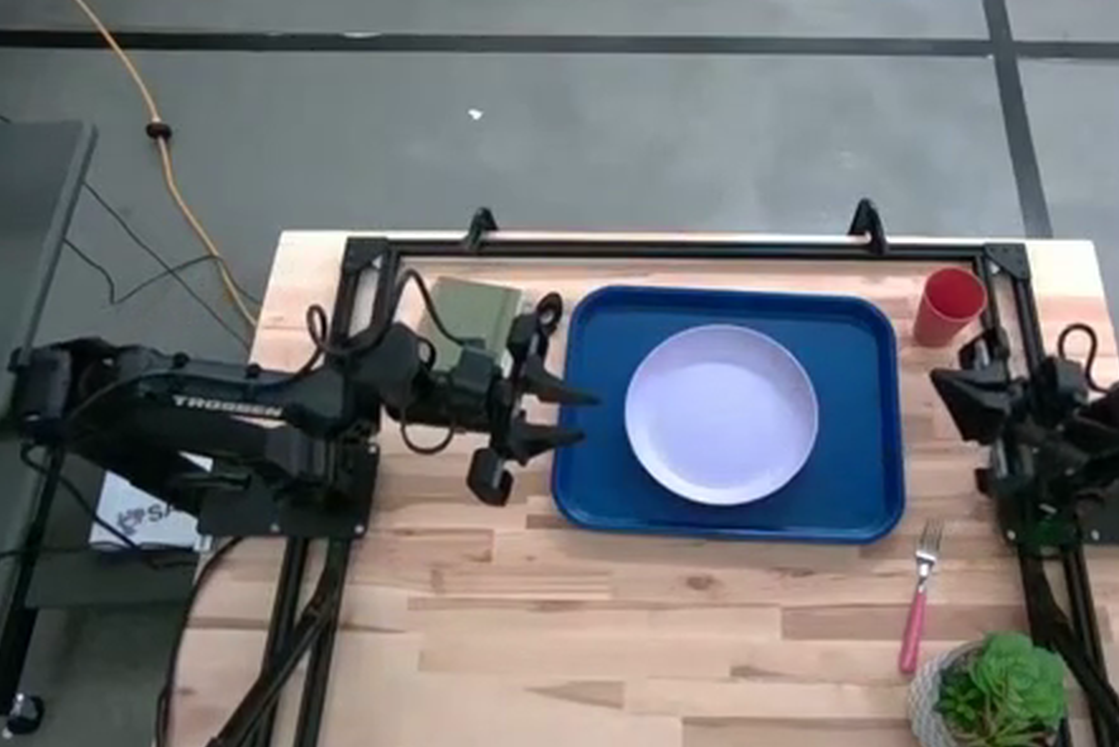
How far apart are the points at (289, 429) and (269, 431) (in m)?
0.022
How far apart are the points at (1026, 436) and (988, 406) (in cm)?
6.0
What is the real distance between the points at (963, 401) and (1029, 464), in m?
0.086
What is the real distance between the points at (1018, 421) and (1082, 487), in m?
0.178
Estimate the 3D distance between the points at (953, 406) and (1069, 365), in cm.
11.2
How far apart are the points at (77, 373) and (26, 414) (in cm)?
5.2
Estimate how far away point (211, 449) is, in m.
0.824
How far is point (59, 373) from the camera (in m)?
0.710
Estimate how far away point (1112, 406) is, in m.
0.772
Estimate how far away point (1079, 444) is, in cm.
81.4
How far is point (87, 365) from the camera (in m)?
0.733
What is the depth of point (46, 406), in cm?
69.3
